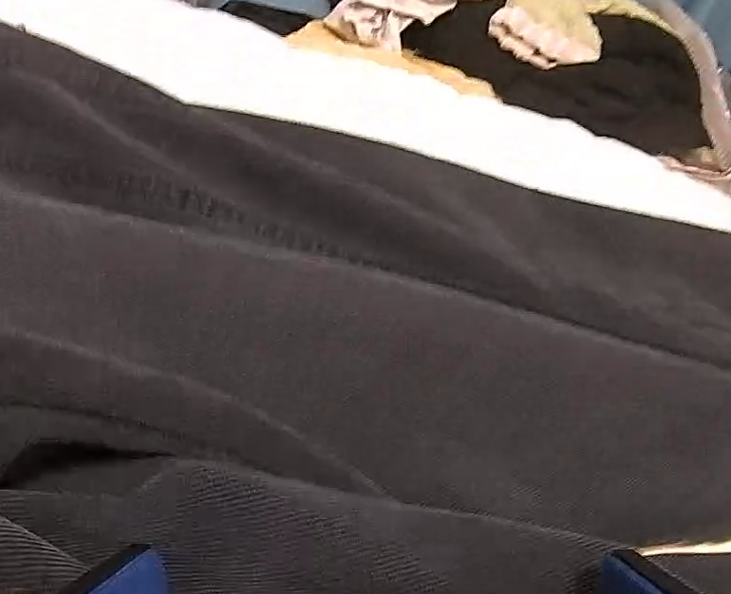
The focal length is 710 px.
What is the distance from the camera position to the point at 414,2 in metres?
1.012

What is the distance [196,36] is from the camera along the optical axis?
1.269 ft

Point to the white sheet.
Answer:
(390, 83)

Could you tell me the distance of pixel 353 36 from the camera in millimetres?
999

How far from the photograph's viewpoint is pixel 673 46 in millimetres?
1042
